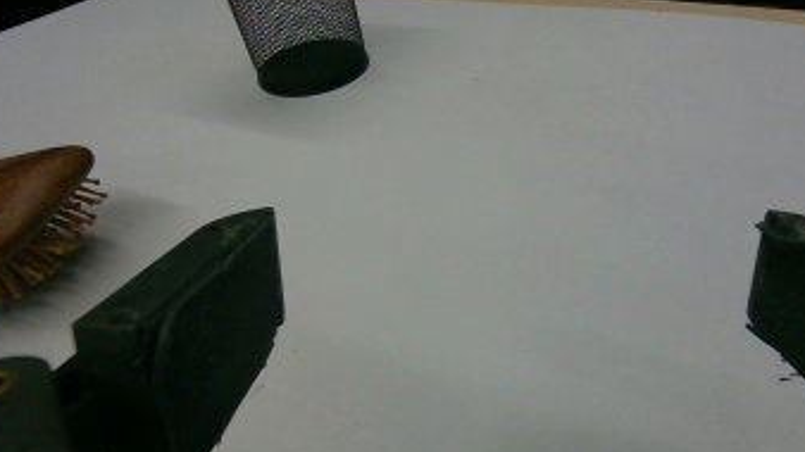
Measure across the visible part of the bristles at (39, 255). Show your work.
True span ≈ 1.6 cm
Endpoints: (29, 243), (53, 272)
Apparent span = √((53 - 29)² + (272 - 243)²) = 38 px
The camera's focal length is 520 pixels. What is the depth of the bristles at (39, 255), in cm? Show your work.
Depth = focal length · true span / apparent span = 520 · 1.6 / 38 = 21.9 cm
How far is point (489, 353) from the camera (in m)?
0.194
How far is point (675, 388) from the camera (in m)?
0.177
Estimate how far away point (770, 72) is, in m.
0.330
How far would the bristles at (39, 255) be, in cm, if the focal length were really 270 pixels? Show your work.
Depth = focal length · true span / apparent span = 270 · 1.6 / 38 = 11.4 cm
